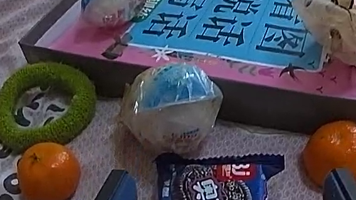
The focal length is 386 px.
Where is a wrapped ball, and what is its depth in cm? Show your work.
Position in the image: (171, 105)
Endpoints: (141, 145), (200, 68)
Size in the image = √((200 − 141)² + (145 − 68)²) = 97 px
Physical size ≈ 5.1 cm
Distance from the camera = focal length × physical size ÷ size in the image = 386 × 5.1 ÷ 97 = 20.3 cm
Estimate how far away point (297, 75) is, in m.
0.275
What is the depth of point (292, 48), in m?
0.299
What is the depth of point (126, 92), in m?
0.219
